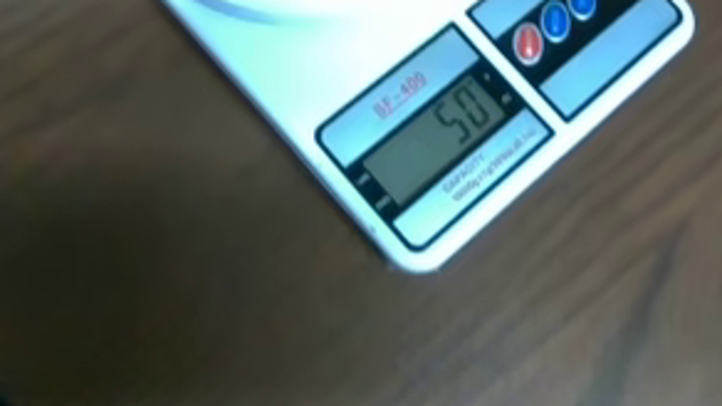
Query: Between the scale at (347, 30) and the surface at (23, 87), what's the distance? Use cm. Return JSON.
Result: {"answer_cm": 12.4}
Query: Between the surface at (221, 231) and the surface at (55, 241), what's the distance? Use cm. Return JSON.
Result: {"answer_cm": 5.7}
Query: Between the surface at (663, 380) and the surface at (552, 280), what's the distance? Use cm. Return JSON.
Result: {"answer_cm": 4.8}
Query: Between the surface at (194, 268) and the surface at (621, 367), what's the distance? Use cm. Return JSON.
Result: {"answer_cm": 14.9}
